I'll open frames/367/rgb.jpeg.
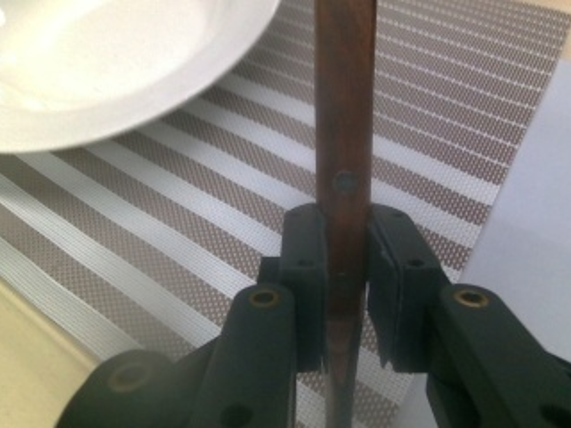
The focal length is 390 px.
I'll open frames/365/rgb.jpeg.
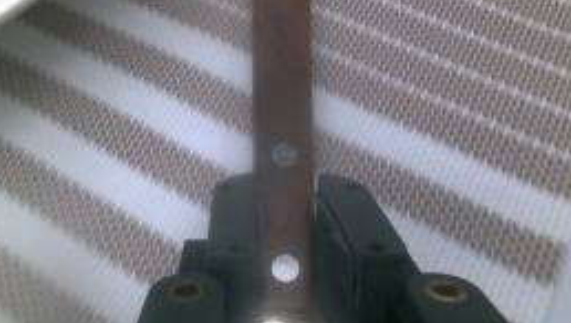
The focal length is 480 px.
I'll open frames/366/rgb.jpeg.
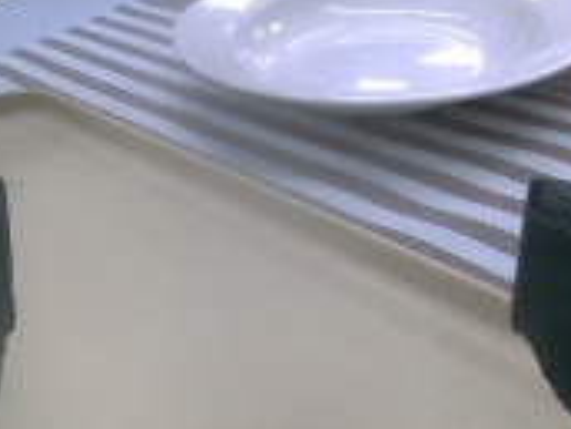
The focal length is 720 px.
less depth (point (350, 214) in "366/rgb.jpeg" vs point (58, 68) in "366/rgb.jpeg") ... point (350, 214) in "366/rgb.jpeg"
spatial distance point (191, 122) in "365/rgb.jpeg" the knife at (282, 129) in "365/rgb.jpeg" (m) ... 0.038
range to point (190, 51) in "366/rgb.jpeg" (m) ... 0.347
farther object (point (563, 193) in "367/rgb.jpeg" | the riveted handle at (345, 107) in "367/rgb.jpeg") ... point (563, 193) in "367/rgb.jpeg"
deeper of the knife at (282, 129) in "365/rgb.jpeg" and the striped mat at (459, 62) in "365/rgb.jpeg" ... striped mat
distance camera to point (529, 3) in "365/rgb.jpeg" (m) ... 0.147
